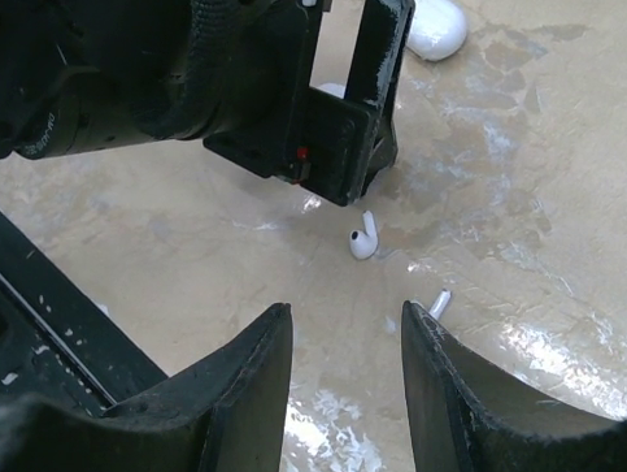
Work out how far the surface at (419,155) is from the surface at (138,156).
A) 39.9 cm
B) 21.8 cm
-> B
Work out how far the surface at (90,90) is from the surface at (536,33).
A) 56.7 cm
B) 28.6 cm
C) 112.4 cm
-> B
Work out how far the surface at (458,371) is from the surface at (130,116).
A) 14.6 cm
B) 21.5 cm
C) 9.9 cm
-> A
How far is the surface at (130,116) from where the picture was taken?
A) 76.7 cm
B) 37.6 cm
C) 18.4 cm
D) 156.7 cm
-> C
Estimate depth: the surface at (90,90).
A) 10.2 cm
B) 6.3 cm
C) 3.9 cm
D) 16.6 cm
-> D
